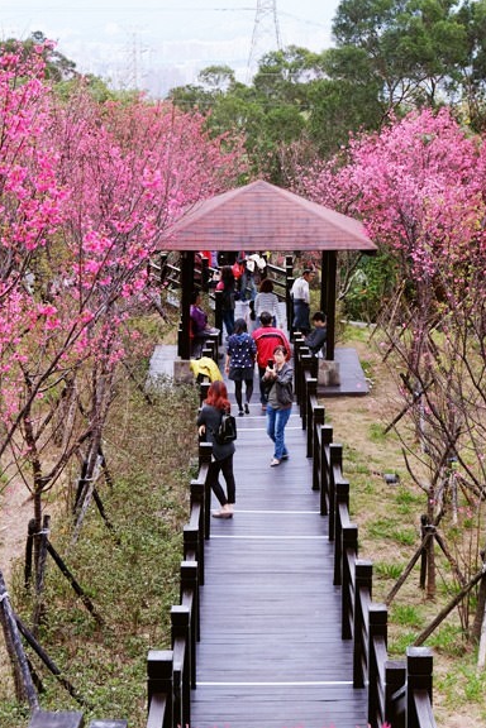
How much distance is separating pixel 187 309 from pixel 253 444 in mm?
4735

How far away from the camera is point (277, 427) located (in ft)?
40.1

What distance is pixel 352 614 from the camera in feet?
26.1

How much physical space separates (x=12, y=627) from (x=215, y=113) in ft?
96.8

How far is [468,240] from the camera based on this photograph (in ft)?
64.2

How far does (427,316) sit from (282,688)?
7.51 metres

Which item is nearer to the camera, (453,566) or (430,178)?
(453,566)

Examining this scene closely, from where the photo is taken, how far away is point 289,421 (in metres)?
14.4

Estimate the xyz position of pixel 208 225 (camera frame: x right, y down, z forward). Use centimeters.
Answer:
(-52, -207, 1659)

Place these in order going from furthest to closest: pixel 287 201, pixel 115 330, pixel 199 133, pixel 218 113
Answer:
pixel 218 113
pixel 199 133
pixel 287 201
pixel 115 330

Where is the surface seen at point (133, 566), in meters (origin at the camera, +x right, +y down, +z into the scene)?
(-1.11, 2.05, 11.20)

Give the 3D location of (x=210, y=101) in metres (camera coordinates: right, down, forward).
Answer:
(-1.29, -10.53, 44.49)

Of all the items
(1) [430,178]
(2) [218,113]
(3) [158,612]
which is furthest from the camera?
(2) [218,113]

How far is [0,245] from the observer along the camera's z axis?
35.7 ft

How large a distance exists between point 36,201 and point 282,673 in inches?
172

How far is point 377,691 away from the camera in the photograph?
21.4 feet

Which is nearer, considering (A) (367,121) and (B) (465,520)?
(B) (465,520)

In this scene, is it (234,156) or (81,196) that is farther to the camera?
(234,156)

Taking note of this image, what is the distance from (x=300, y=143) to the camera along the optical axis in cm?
3124

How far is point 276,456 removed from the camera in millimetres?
12547

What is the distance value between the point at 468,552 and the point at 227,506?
3340 mm

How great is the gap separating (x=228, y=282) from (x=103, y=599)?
298 inches

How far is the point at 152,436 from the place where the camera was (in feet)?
48.7
